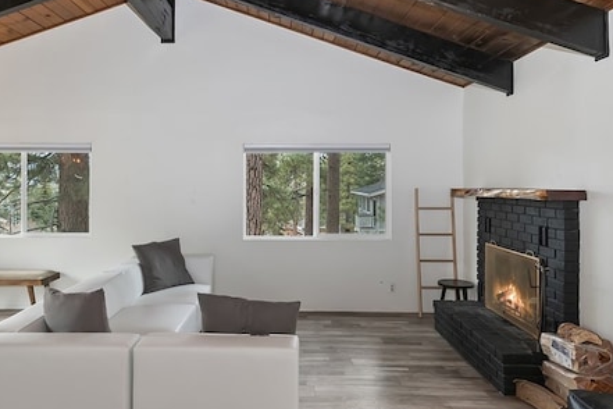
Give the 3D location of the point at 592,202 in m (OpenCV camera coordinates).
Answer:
(1.94, -0.02, 3.91)

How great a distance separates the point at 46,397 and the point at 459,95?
5.28 meters

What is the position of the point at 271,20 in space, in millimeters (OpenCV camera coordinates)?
(-398, -2105, 6261)

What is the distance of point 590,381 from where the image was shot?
372 centimetres

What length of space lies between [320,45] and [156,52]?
191 centimetres

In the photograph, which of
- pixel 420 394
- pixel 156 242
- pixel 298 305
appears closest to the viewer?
pixel 298 305

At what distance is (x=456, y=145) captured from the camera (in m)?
6.54

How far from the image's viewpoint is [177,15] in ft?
20.7

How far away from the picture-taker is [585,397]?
10.8 feet

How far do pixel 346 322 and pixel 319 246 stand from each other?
91 cm

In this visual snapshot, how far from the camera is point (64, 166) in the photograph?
645 centimetres

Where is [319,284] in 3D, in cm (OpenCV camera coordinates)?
(14, 92, 656)

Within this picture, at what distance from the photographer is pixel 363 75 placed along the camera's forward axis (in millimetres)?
6441

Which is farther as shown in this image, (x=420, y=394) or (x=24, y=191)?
(x=24, y=191)

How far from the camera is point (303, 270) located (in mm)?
6548

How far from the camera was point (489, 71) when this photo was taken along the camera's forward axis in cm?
521

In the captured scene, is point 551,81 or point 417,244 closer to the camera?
point 551,81

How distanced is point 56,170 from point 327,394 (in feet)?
14.1

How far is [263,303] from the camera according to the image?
126 inches

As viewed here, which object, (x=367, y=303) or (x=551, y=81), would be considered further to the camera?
(x=367, y=303)

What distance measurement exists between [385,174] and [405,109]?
79 cm

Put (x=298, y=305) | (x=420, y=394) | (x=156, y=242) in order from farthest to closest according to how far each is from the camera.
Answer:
(x=156, y=242)
(x=420, y=394)
(x=298, y=305)

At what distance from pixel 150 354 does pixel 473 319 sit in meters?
3.21
